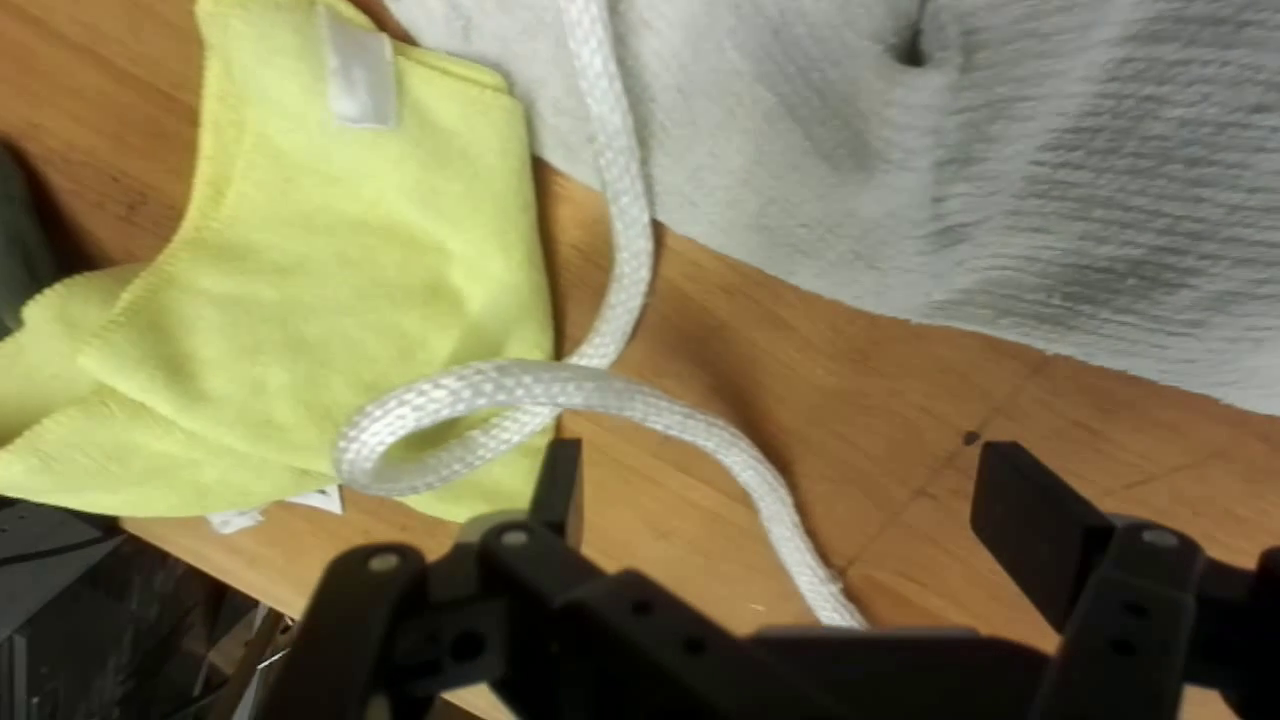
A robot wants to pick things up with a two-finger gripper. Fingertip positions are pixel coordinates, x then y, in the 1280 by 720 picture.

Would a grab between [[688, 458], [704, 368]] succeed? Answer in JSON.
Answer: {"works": false, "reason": "slips"}

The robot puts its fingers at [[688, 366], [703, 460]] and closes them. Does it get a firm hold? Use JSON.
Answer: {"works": false, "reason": "finger_hits_object"}

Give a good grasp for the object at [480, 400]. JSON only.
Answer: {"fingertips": [[568, 431], [673, 341]]}

